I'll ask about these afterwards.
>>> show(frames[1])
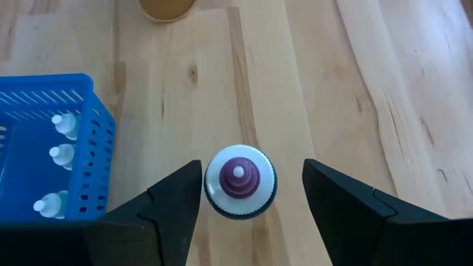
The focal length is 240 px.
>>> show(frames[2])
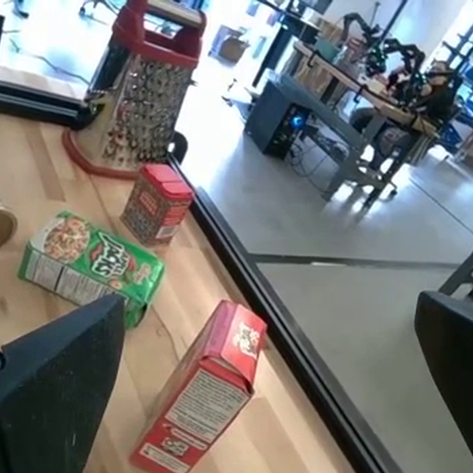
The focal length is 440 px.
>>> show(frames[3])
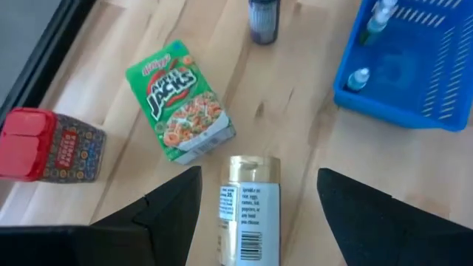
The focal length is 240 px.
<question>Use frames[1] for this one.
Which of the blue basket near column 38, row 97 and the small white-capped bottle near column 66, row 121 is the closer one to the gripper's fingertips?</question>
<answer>small white-capped bottle</answer>
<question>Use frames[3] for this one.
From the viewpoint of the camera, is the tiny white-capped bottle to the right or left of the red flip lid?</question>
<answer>right</answer>
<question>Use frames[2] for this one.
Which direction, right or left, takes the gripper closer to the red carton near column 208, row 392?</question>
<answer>left</answer>
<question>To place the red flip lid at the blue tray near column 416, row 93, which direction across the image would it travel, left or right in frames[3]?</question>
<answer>right</answer>
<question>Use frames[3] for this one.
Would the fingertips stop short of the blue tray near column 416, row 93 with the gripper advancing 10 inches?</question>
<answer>No</answer>
